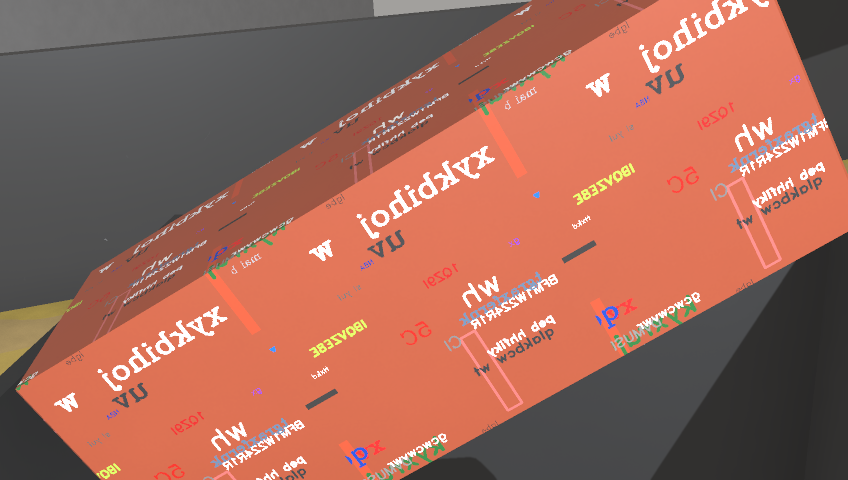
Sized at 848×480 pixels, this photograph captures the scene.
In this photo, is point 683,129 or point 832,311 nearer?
point 683,129

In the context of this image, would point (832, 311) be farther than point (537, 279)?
Yes

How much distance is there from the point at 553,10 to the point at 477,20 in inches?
21.54

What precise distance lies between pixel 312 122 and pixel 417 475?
1.380ft

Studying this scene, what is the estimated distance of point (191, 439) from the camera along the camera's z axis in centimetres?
21.2

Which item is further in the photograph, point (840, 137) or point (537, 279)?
point (840, 137)

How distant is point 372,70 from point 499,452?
444 millimetres

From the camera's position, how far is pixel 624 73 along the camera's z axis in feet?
0.617

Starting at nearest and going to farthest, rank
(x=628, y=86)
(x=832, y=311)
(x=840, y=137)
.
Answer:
(x=628, y=86), (x=832, y=311), (x=840, y=137)

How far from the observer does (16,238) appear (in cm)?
68.1

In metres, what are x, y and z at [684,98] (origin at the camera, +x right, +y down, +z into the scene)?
(0.058, -0.031, 0.191)

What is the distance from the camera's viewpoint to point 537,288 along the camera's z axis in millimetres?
206

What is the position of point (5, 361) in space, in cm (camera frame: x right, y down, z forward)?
(-29.6, 8.6, 61.1)

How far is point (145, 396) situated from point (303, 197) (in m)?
0.061

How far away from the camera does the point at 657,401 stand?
1.159ft

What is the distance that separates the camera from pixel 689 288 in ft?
0.687

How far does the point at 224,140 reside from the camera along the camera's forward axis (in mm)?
712

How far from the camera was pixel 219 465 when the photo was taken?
0.216 metres

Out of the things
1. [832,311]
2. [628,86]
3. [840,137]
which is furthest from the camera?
[840,137]

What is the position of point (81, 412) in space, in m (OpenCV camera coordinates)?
(-0.082, 0.041, 0.207)

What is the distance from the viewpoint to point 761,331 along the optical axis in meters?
0.338

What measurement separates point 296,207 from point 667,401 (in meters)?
0.212

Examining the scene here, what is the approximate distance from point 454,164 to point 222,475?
0.323 feet
